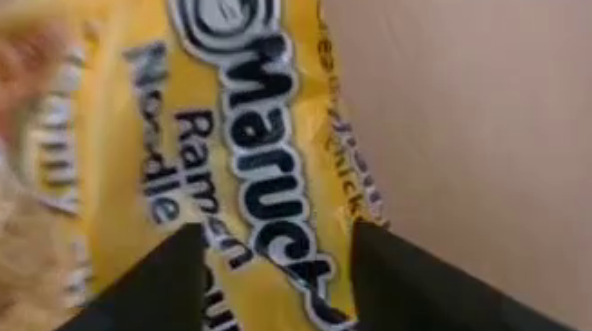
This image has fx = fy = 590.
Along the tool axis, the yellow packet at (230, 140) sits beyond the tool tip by 18 millimeters.
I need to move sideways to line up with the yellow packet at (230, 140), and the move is 11 millimeters left.
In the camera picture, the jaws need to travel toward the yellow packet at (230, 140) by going up.
